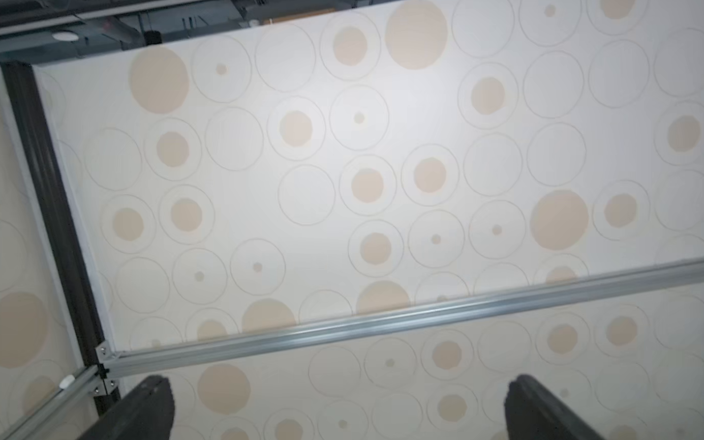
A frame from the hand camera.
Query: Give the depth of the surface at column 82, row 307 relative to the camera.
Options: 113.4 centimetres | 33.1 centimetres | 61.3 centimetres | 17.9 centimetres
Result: 61.3 centimetres
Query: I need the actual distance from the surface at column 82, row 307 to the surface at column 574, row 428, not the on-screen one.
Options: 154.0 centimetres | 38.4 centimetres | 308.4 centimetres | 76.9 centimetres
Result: 76.9 centimetres
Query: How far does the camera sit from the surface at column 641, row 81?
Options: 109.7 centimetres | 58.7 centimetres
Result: 58.7 centimetres
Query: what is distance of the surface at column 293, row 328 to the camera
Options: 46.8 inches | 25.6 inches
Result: 25.6 inches
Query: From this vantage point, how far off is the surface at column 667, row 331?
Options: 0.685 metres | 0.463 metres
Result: 0.685 metres
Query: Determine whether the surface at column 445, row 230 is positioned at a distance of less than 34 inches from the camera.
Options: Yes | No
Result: Yes
